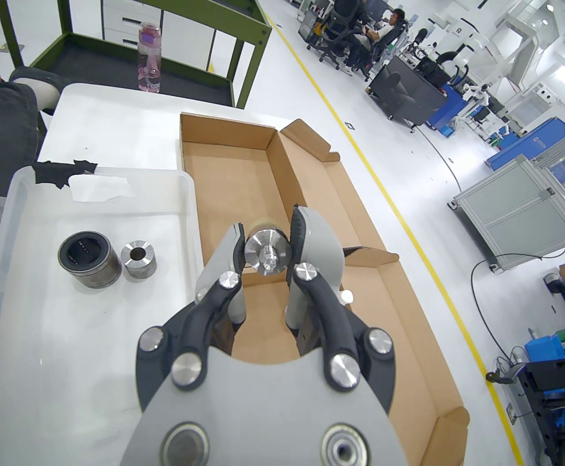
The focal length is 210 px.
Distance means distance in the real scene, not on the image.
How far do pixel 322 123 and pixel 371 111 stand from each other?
1508 millimetres

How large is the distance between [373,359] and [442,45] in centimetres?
435.9

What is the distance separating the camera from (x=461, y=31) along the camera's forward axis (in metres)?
2.571

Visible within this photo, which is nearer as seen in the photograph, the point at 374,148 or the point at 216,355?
the point at 216,355

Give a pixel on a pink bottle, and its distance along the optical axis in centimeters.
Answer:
[148, 62], 68.7 centimeters

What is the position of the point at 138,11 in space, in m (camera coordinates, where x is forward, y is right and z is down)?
(1.227, -0.894, -1.358)

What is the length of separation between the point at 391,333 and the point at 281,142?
1.498 ft

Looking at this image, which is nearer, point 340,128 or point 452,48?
point 340,128

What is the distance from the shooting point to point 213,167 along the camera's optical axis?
0.455 metres

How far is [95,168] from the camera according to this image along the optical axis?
0.832 feet

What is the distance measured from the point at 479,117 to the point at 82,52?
8243 millimetres

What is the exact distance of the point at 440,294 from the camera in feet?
5.132

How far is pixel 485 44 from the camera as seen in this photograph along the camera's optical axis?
2.523 metres

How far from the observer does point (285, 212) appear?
47.1 centimetres

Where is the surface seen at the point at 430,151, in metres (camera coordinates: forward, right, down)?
(3.398, 2.524, -1.193)

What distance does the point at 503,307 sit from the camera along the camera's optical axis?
1918mm

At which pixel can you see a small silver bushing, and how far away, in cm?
(138,260), 28.4 cm

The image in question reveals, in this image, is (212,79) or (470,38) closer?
(212,79)

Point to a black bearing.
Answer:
(89, 260)

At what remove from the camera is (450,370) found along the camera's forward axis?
1.231 meters
